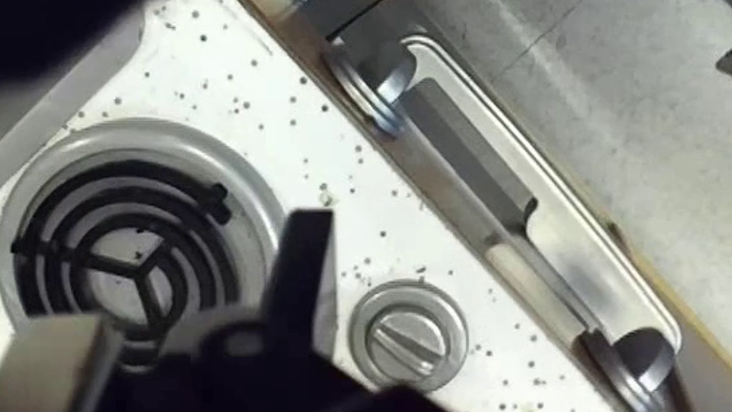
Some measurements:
(1) How far does the point at (489, 157) lie from the point of view of this shot (mm)? Digits only.
Solution: 551
(2) Roughly how much farther back than the point at (312, 270) is the point at (83, 235) (mm)? Digits only.
Solution: 297
(3) What's the camera's distance to the point at (254, 361) (mm)? Digits only.
Solution: 113
(4) How long would a straight line from the point at (312, 270) to the point at (529, 341) be (mm)? Digits only.
Solution: 318
(5) The point at (19, 116): more than 200 millimetres from the lens or not? True or false?
Solution: True
(6) Say which is more distant from the camera: the point at (529, 341) or the point at (669, 15).
Solution: point at (669, 15)
(7) What's the spatial distance between the point at (19, 116) and the point at (669, 15) (mm)? Digits only.
Solution: 690
